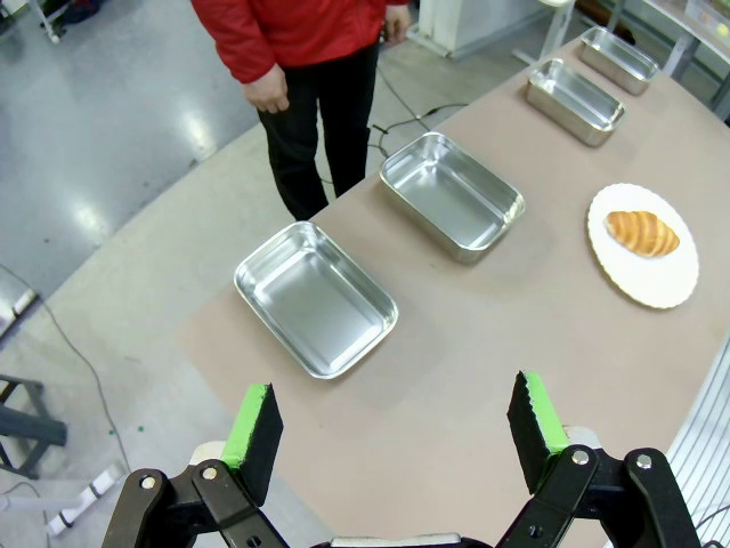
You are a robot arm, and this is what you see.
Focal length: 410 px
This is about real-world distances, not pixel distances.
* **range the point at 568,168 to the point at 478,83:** 161cm
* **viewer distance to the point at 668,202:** 60cm
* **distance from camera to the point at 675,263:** 54cm
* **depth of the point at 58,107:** 208cm
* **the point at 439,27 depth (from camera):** 196cm
